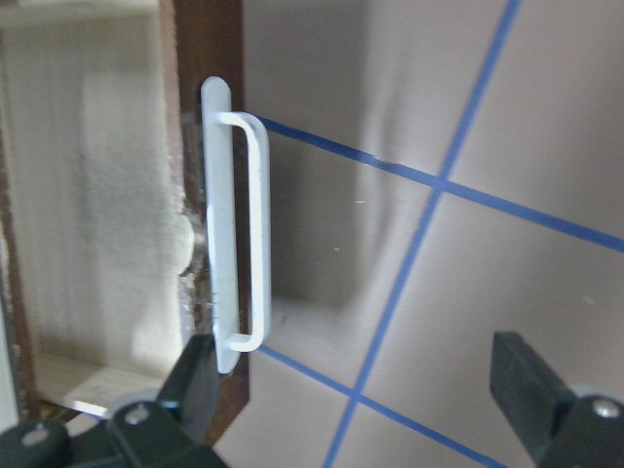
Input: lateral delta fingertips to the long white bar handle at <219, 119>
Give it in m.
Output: 0.076 to the left
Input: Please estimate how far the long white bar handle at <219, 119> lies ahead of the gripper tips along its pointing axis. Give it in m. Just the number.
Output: 0.138
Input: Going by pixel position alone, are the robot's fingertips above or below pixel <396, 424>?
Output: above
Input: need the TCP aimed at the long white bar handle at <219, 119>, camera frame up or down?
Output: up
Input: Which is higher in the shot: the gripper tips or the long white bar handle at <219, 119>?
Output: the long white bar handle at <219, 119>
